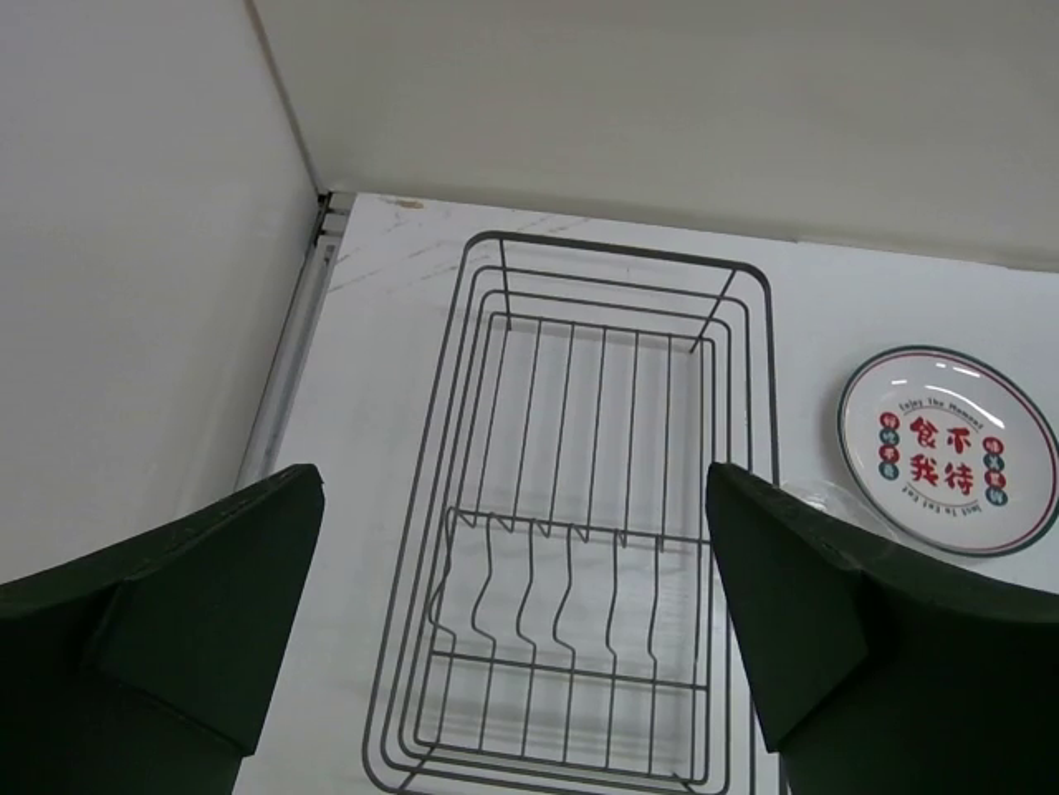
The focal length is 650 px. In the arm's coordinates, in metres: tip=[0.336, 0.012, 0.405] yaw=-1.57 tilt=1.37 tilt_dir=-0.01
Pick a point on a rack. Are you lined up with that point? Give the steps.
Rack: at (560, 655)
Where the gripper would land if lowered straight down: (505, 663)
Offset right in the image ≈ 0.041 m
Offset up in the image ≈ 0.006 m
Image right, in the arm's axes = (cos(yaw), sin(yaw)) = (cos(-1.57), sin(-1.57)) = (0.001, -1.000)
Image up, in the arm's axes = (-sin(yaw), cos(yaw)) = (1.000, 0.001)
Move = offset right × image right + offset up × image up = 0.041 × (0.001, -1.000) + 0.006 × (1.000, 0.001) = (0.006, -0.041) m
Target = tip + move = (0.336, 0.012) + (0.006, -0.041) = (0.342, -0.029) m
Length of the move = √(0.006² + (-0.041)²) = 0.041 m
Lined up (within 0.02 m)? 0.041 ≥ 0.02, so no
